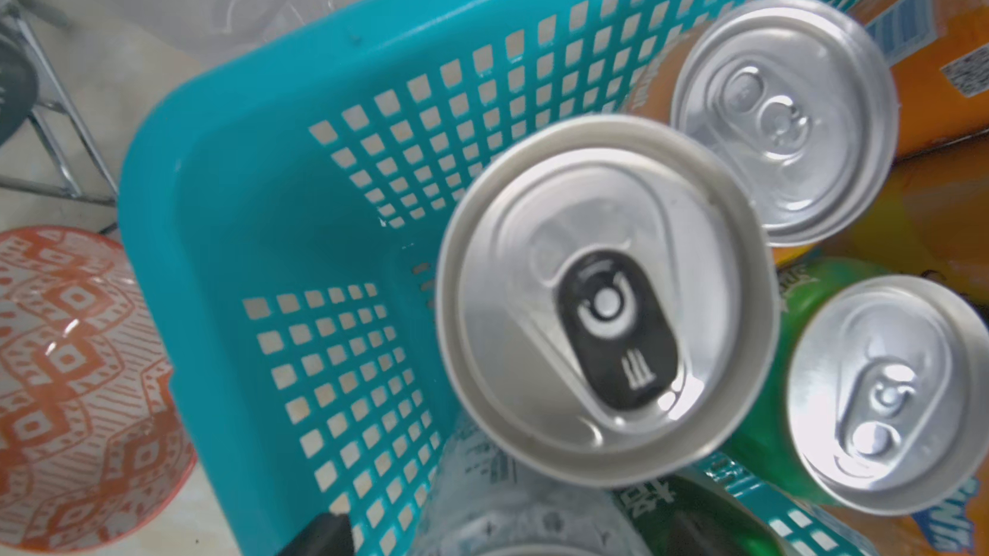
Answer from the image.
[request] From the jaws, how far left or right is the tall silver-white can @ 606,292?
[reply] 0.017 metres to the right
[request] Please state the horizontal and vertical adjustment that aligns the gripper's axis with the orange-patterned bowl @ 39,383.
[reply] 0.208 metres to the left, 0.025 metres down
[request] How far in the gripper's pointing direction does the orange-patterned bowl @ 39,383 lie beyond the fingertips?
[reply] about 0.082 metres
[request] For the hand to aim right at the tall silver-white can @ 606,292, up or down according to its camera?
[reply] up
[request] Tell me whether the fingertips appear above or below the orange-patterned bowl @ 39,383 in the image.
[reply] below
